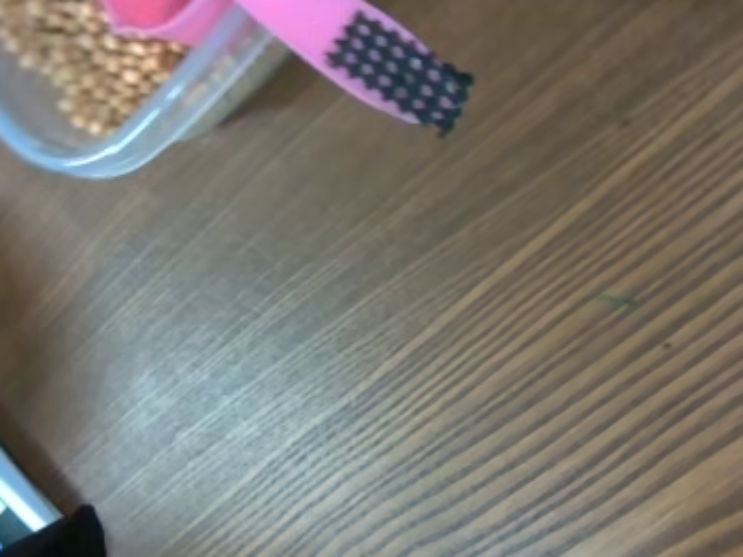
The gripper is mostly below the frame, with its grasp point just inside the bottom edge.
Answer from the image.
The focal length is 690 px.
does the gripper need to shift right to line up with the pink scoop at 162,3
No.
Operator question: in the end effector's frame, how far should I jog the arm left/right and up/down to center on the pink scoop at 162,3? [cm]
9.5 cm to the left, 6.6 cm up.
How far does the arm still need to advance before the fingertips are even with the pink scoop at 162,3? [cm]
18.3 cm.
